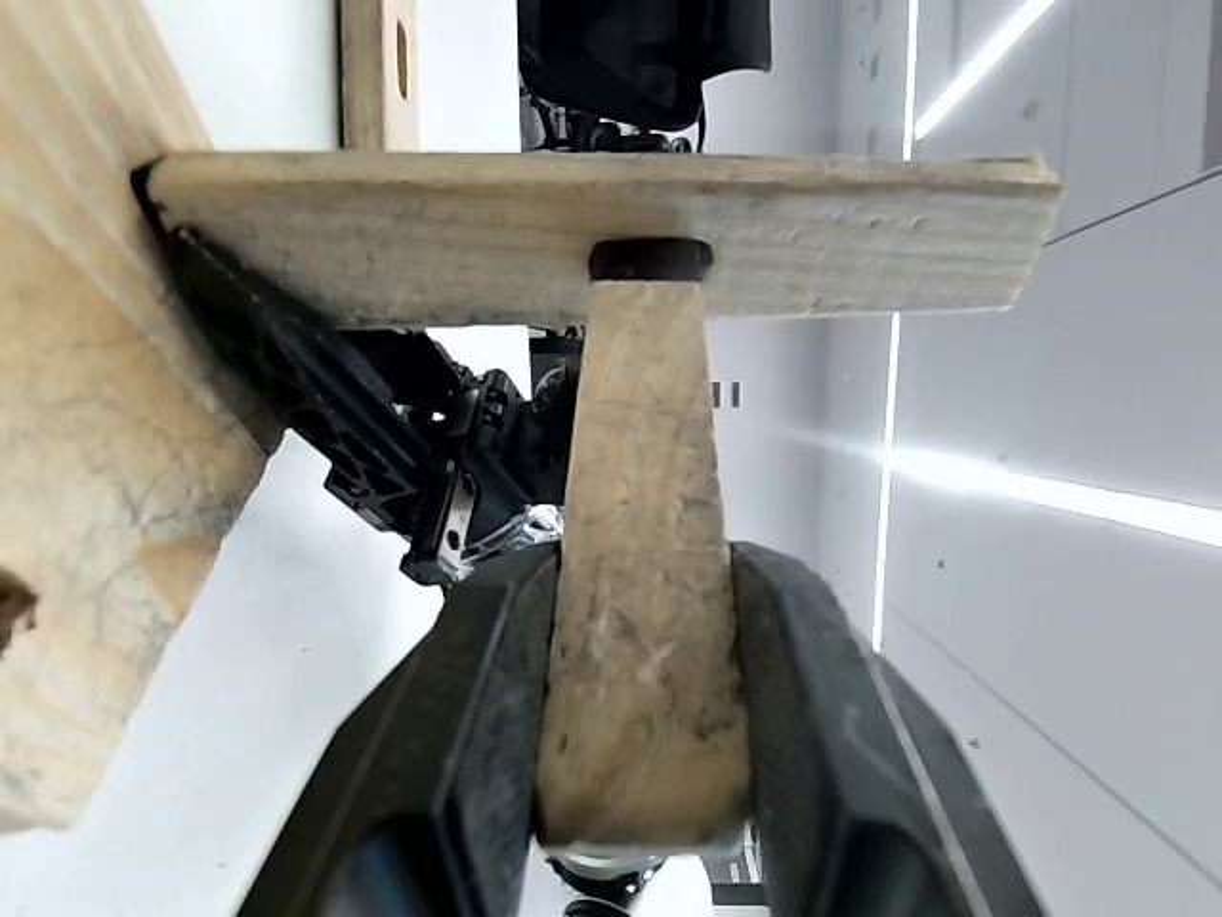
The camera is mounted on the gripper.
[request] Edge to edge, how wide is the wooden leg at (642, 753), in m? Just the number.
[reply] 0.026
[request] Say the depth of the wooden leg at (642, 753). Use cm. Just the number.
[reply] 7.6
